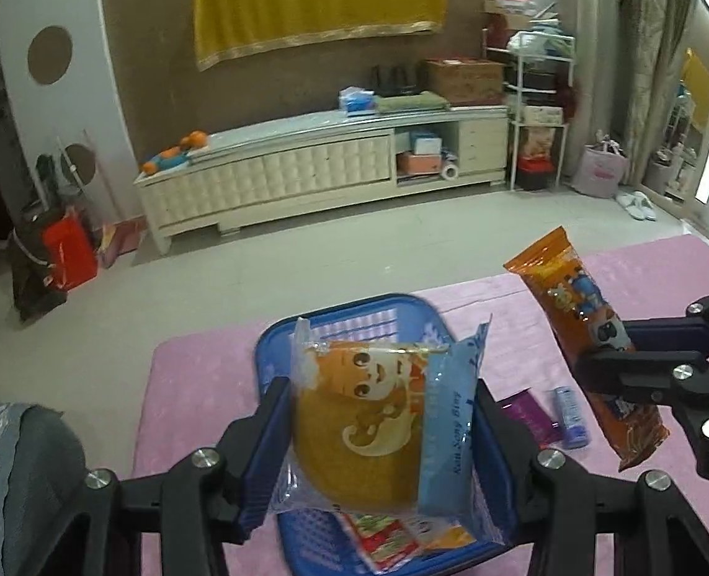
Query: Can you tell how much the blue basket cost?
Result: No, I can't tell its price.
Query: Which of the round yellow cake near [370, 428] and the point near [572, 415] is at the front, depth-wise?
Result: The round yellow cake
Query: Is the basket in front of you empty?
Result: No, it has packets in it.
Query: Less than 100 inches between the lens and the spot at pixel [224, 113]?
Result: Yes
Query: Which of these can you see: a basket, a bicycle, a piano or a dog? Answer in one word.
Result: Basket
